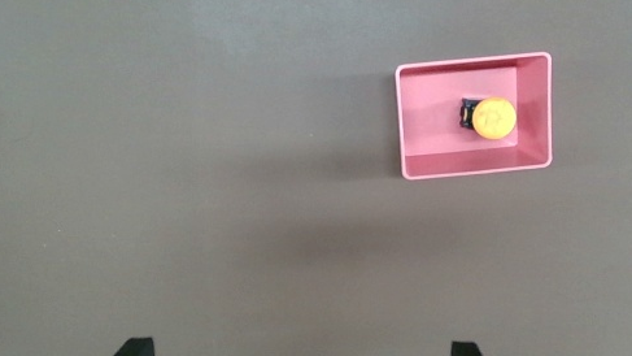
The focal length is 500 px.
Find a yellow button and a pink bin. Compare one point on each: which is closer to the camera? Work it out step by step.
Yellow button: at (495, 113), depth ≈ 45.7 cm
Pink bin: at (436, 148), depth ≈ 54.5 cm
Depths: 45.7 < 54.5
Closer: yellow button
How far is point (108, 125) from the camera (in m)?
0.536
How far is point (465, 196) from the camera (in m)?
0.556
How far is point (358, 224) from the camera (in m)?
0.561
